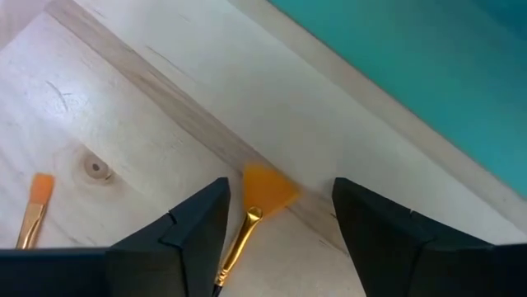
**Would you say the paintbrush at 43,184 is less than 0.18 meters from the gripper's fingertips?**
Yep

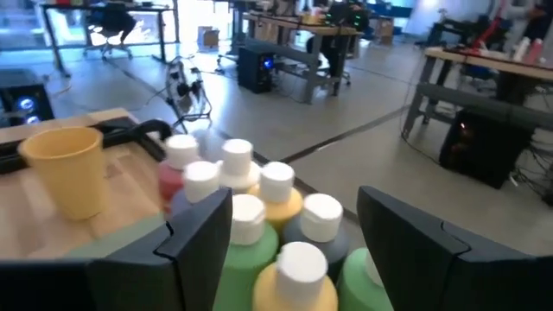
**Would you say the yellow bottle at 275,190 is less than 0.06 meters from the gripper's fingertips?**
Nope

